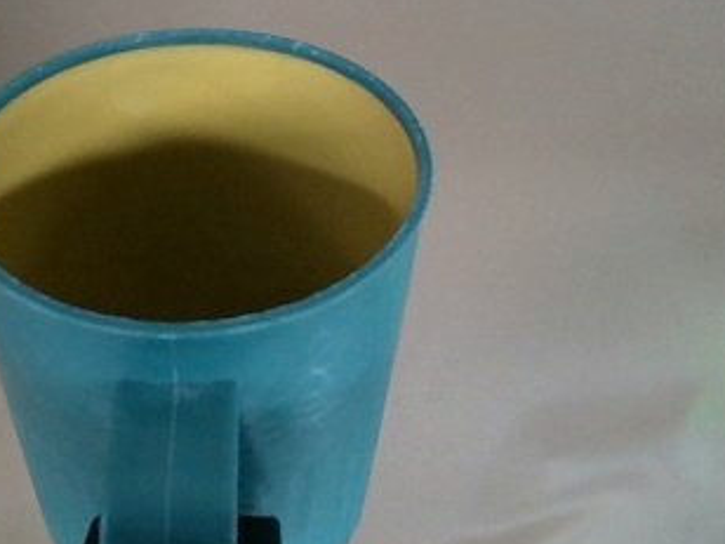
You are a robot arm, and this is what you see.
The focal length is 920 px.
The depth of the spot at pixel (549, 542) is 91.6 cm.
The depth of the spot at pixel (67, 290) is 19.1 cm.
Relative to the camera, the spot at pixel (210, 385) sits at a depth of 13.3 cm.
